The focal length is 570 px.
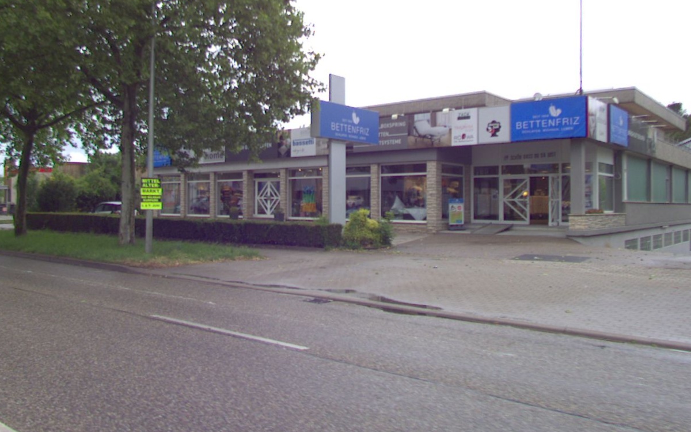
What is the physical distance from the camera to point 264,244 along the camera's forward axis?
1985 centimetres

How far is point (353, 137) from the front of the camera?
20.5 metres

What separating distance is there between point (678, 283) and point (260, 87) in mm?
12441

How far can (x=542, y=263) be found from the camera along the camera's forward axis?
1465 cm

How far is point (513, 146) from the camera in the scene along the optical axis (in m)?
26.7

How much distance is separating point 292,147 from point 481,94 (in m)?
14.0

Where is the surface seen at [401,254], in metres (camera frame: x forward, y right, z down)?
(17.34, 1.63, 1.11)

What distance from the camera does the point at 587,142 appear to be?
73.9 ft

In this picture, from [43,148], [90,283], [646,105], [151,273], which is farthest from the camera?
[646,105]

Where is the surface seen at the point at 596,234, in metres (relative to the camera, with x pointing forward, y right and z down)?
(22.72, 9.51, 0.67)

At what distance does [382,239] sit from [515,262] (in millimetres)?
5192

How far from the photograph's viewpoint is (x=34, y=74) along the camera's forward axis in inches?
666

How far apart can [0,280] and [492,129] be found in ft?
59.8

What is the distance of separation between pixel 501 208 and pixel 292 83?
13.5 meters

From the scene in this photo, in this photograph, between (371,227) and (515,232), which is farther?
(515,232)

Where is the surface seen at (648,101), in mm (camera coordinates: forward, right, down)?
(38802, 19592, -7287)

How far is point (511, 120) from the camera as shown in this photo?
75.1ft

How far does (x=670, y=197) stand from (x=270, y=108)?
27.6 metres

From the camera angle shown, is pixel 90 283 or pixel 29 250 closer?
pixel 90 283

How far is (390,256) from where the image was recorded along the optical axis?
677 inches

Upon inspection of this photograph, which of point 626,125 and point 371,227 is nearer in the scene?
point 371,227

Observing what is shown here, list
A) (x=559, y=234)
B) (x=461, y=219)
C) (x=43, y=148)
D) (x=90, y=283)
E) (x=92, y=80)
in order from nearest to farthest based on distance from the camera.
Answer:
1. (x=90, y=283)
2. (x=92, y=80)
3. (x=559, y=234)
4. (x=461, y=219)
5. (x=43, y=148)

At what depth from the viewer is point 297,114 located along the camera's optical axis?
18.3m
